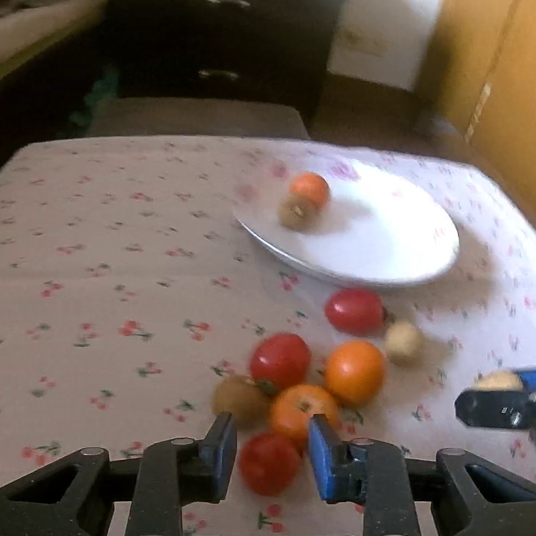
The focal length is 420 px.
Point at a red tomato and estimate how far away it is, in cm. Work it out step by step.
Pixel: (269, 463)
Opposite edges: (245, 485), (291, 442)
Apparent size = √((291 − 245)² + (485 − 442)²) = 63 px
Actual size ≈ 2.9 cm
Distance from the camera = focal length × actual size ÷ apparent size = 420 × 2.9 ÷ 63 = 19.3 cm
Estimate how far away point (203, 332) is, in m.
0.24
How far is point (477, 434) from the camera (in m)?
0.23
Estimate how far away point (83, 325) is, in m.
0.23
